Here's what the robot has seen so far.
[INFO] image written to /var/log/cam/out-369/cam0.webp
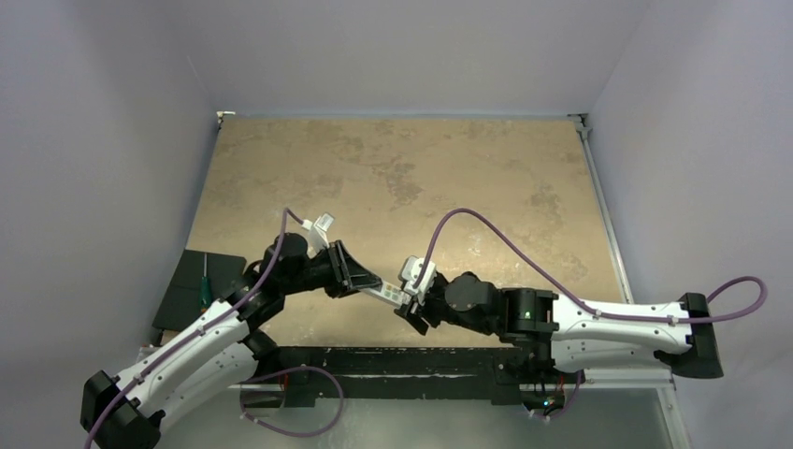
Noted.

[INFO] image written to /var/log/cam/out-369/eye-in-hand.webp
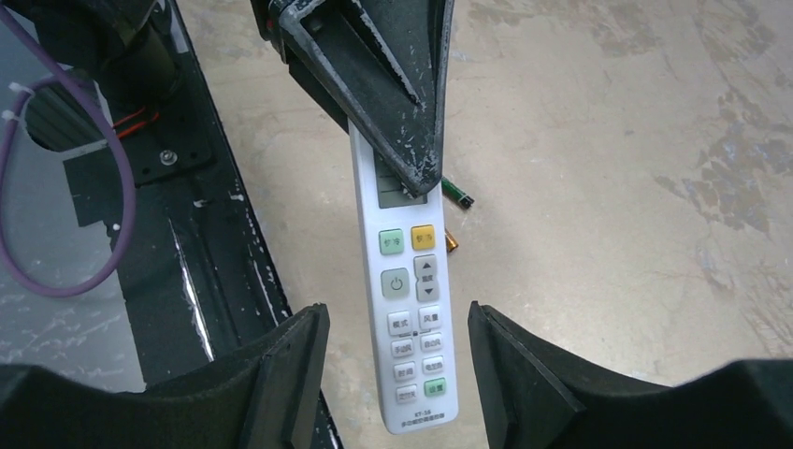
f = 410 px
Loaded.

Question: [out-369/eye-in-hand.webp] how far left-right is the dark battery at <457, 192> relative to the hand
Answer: 5.0 cm to the right

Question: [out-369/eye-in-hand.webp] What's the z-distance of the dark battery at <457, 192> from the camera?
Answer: 36.2 cm

